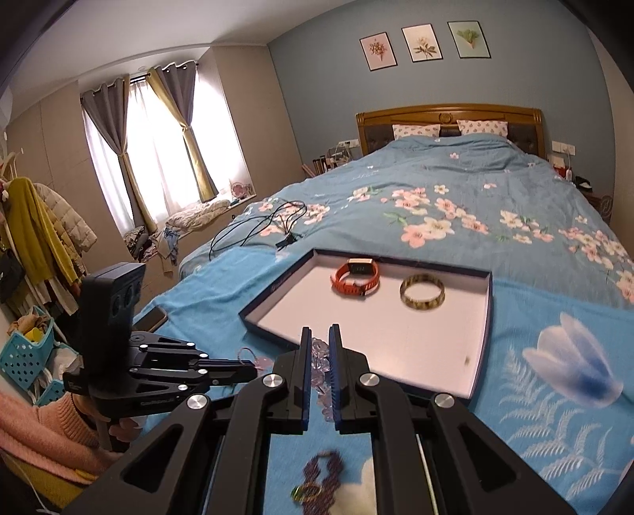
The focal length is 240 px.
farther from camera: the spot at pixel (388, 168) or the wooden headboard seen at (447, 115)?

the wooden headboard seen at (447, 115)

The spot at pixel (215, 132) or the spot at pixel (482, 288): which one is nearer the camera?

the spot at pixel (482, 288)

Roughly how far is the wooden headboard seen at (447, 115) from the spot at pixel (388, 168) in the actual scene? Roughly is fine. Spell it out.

one hundred fourteen centimetres

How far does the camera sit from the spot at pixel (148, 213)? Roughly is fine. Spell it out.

one hundred ninety-one centimetres

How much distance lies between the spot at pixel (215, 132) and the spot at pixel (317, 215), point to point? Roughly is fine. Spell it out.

two hundred fourteen centimetres

